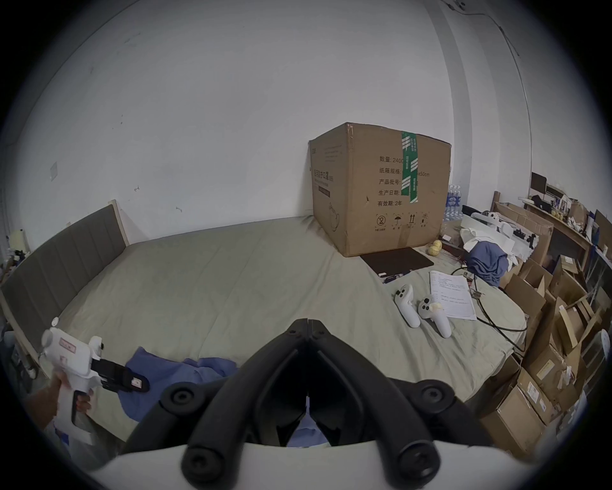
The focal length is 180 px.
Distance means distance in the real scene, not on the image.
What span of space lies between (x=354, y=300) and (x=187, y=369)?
17.42 inches

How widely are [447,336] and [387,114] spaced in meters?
1.334

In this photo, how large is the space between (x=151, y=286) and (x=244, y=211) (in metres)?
0.732

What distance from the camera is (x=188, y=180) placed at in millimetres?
958

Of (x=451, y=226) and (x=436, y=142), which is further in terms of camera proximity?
(x=451, y=226)

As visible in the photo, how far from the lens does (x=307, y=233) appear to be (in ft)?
3.029

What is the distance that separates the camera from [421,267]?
0.589 meters

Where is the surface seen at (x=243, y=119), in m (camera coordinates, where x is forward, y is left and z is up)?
(0.872, 0.372, 0.749)

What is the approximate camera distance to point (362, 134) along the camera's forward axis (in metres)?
0.504

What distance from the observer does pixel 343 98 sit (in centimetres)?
89.5

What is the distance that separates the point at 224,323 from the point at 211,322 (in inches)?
1.60

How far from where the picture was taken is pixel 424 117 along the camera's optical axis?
1003 millimetres

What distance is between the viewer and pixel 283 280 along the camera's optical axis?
1.875ft

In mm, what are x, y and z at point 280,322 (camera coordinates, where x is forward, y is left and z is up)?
(418, 63, -188)

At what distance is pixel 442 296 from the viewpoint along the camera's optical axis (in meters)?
0.437

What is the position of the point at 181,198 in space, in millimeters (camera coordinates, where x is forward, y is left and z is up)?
(992, 820, 311)

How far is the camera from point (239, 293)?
1.693ft

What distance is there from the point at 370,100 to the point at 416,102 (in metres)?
0.436

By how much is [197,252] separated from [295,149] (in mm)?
810

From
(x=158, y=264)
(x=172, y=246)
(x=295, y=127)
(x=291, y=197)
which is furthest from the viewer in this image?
(x=291, y=197)

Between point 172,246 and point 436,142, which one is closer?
point 436,142

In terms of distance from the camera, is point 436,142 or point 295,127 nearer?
point 436,142

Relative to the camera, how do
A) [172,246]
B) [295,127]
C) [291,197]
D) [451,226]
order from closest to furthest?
[451,226] → [172,246] → [295,127] → [291,197]
